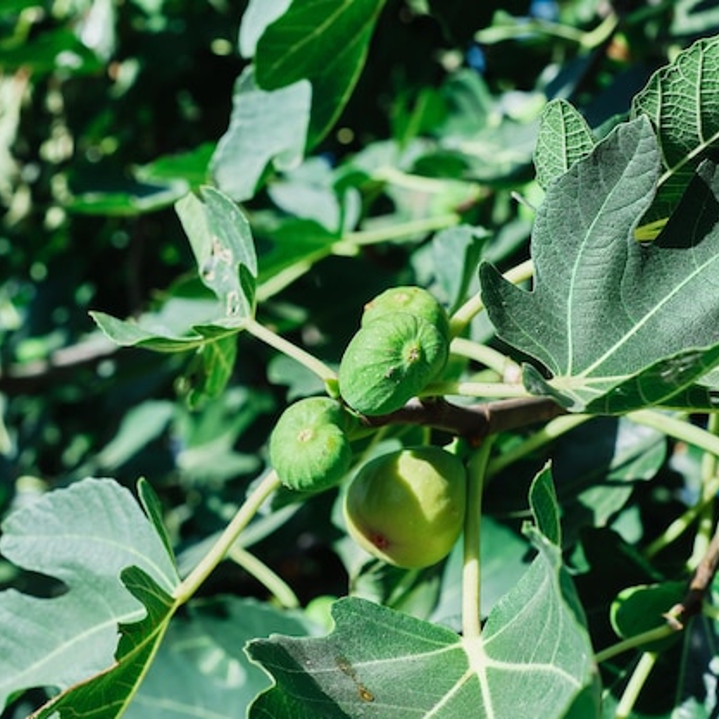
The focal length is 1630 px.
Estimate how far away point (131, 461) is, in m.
0.959
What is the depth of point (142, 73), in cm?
97.2
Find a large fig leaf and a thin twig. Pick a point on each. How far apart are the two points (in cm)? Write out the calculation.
Large fig leaf: at (666, 290), depth ≈ 45.5 cm
Thin twig: at (471, 416), depth ≈ 49.3 cm
Difference across the image ≈ 6.2 cm
Depth difference = 49.3 - 45.5 = 3.8 cm
Straight-line distance = sqrt(difference across the image^2 + depth difference^2) = sqrt(6.2^2 + 3.8^2) = 7.3 cm
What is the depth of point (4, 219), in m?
1.068
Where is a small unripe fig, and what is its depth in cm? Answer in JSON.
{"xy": [407, 506], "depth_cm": 46.4}
